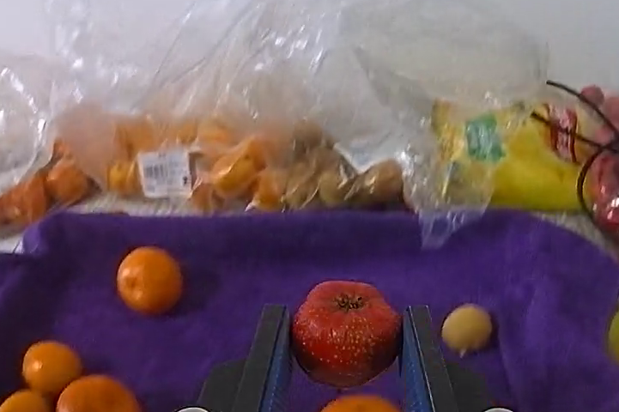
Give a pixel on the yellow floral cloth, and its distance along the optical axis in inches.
no yellow floral cloth in view
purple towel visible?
yes
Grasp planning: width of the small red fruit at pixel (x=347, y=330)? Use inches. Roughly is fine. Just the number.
1
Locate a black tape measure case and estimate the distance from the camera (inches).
can't see any black tape measure case
